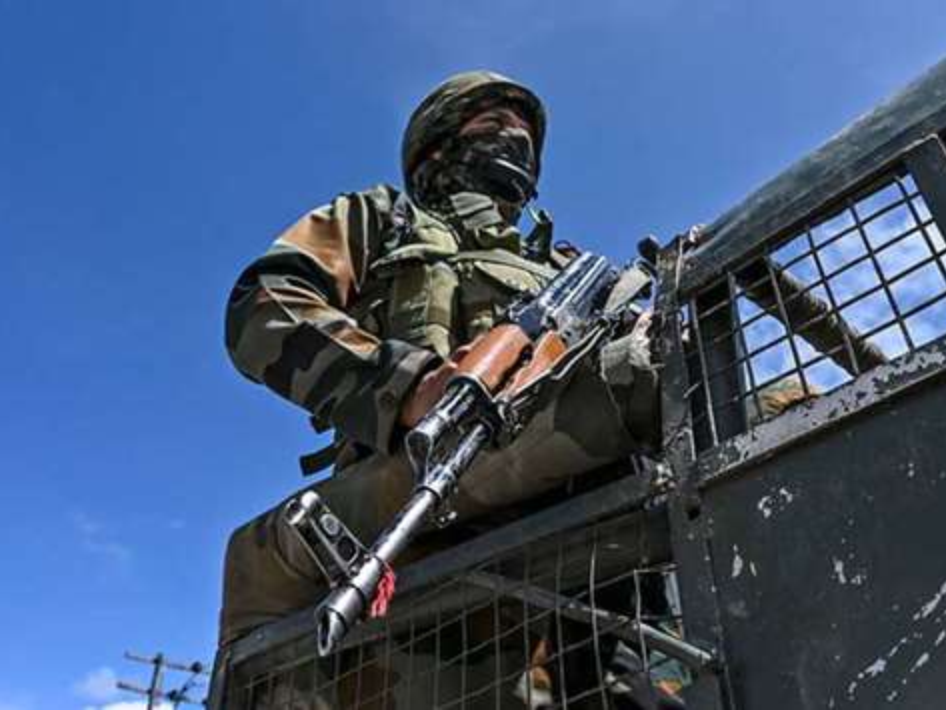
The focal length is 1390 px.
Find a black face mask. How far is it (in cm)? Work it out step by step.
Pixel: (481, 169)
Opposite edges: (415, 179), (535, 161)
Size in pixels = sqrt((535 - 415)^2 + (179 - 161)^2) = 121 px
Physical size: about 22.8 cm
Depth = focal length * physical size / size in pixels = 1390 * 22.8 / 121 = 261.9 cm
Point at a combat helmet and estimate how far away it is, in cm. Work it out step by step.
Pixel: (463, 109)
Opposite edges: (403, 137), (533, 93)
Size in pixels = sqrt((533 - 403)^2 + (137 - 93)^2) = 137 px
Physical size: about 25.9 cm
Depth = focal length * physical size / size in pixels = 1390 * 25.9 / 137 = 262.8 cm
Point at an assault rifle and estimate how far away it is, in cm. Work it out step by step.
Pixel: (465, 429)
Opposite edges: (317, 641), (637, 265)
Size in pixels = sqrt((637 - 317)^2 + (641 - 265)^2) = 494 px
Physical size: about 60.2 cm
Depth = focal length * physical size / size in pixels = 1390 * 60.2 / 494 = 169.4 cm
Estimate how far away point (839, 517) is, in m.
1.394
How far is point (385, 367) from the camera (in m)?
1.890
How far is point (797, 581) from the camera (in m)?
1.402
